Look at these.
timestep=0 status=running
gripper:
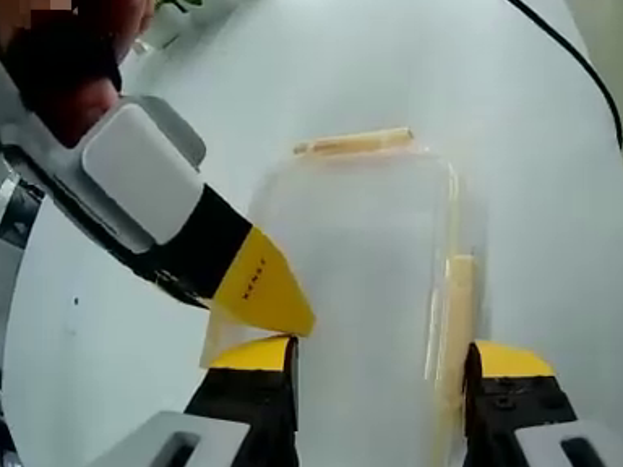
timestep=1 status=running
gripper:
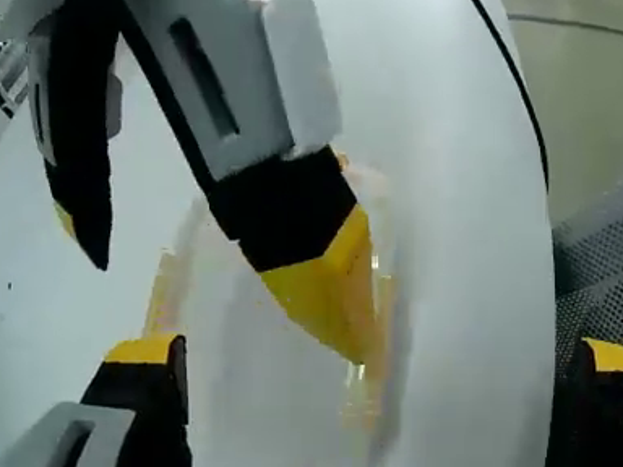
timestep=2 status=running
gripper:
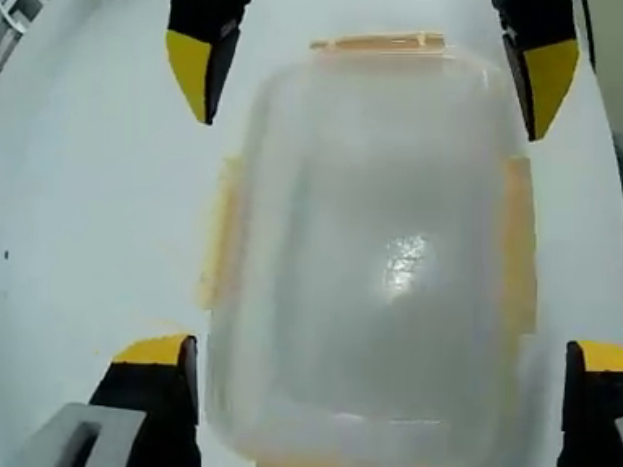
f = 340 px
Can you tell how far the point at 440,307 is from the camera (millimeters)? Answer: 166 millimeters.
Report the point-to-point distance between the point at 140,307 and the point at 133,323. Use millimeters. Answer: 14 millimeters.
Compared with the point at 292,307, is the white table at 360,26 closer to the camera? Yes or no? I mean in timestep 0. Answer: No.
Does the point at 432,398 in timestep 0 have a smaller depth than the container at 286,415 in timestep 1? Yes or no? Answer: Yes.
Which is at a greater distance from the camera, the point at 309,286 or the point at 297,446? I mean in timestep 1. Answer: The point at 297,446.
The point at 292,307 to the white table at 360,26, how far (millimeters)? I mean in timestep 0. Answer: 325 millimeters.
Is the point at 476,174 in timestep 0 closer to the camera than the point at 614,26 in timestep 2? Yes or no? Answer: Yes.
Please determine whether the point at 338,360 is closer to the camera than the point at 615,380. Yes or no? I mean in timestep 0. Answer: No.
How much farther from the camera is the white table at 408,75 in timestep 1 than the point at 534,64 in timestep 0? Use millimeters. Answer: 74 millimeters.
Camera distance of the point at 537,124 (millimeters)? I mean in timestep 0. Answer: 184 millimeters.
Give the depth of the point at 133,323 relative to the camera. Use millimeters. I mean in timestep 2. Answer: 220 millimeters.
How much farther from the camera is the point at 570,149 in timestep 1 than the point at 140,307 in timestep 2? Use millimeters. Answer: 798 millimeters.
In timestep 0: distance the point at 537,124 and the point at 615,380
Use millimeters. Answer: 171 millimeters.
